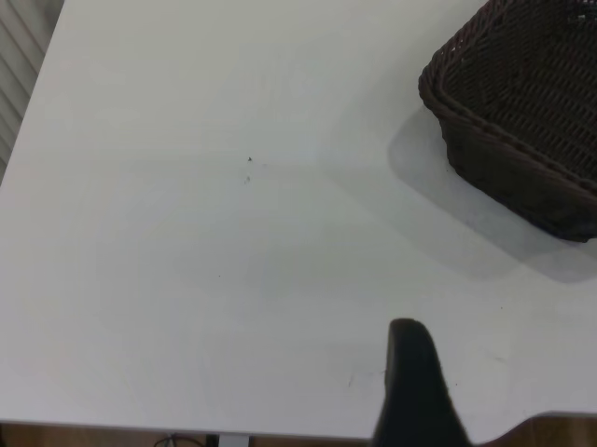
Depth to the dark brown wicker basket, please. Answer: 51.9 cm or so.
